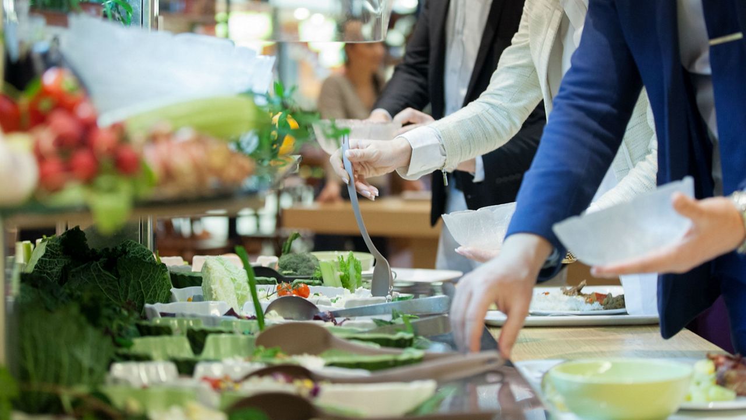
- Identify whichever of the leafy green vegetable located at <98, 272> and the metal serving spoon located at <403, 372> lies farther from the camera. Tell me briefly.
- Farther: the leafy green vegetable
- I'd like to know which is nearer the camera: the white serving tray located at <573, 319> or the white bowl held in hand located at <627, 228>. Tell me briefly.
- the white bowl held in hand
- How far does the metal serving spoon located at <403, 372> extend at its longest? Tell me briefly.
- 0.32 metres.
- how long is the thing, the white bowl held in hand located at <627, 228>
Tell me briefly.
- Approximately 0.17 metres.
